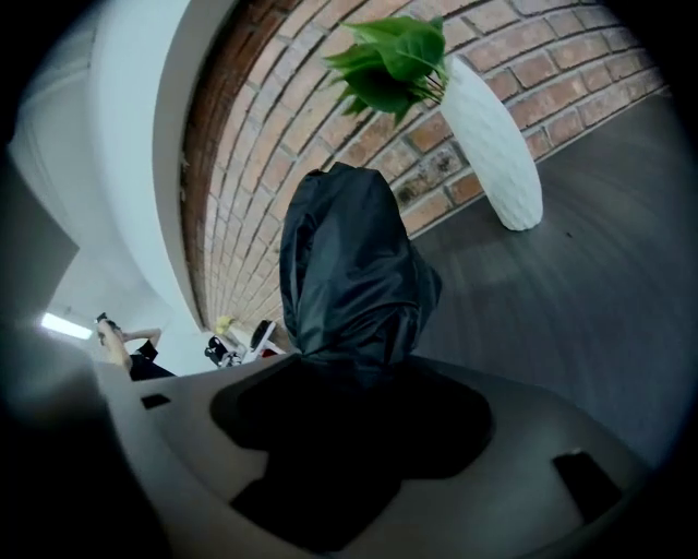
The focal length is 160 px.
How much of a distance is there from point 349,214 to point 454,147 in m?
0.301

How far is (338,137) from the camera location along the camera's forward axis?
10.26 inches

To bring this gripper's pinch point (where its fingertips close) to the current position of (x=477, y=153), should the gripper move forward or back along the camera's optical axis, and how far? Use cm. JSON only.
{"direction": "forward", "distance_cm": 2.1}

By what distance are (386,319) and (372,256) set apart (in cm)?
3.2

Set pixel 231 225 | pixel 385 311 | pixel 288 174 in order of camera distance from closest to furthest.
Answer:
pixel 385 311 → pixel 288 174 → pixel 231 225

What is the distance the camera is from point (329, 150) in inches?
11.09

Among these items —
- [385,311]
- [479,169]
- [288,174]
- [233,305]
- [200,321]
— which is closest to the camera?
[385,311]

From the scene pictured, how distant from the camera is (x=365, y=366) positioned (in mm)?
75

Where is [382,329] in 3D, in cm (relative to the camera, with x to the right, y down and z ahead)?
(1.6, 2.6, 7.6)

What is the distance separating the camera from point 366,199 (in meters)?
0.083

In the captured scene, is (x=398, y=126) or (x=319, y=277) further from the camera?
(x=398, y=126)

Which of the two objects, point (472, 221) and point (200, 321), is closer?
point (472, 221)

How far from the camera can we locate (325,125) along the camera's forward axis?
0.249m

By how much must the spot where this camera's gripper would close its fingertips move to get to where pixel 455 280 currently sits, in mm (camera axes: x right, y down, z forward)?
(154, -46, 97)

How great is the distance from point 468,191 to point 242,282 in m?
0.934

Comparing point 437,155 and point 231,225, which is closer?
point 437,155

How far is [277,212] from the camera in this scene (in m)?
0.417

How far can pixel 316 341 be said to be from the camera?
0.252 feet

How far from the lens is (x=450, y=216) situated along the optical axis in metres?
0.294

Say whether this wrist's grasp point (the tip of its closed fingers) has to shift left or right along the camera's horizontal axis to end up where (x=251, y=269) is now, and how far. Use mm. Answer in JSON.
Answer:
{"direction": "left", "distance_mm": 406}

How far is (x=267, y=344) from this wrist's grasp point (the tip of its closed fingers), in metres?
0.957

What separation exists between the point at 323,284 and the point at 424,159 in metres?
0.313

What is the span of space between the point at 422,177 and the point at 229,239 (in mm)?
674

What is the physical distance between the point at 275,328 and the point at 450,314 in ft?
3.379

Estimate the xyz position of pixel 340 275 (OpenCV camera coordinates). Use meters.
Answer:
(-0.003, 0.000, 0.078)

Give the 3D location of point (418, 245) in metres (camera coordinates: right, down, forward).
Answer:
(0.147, -0.063, 0.327)

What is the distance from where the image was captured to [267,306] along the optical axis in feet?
2.741
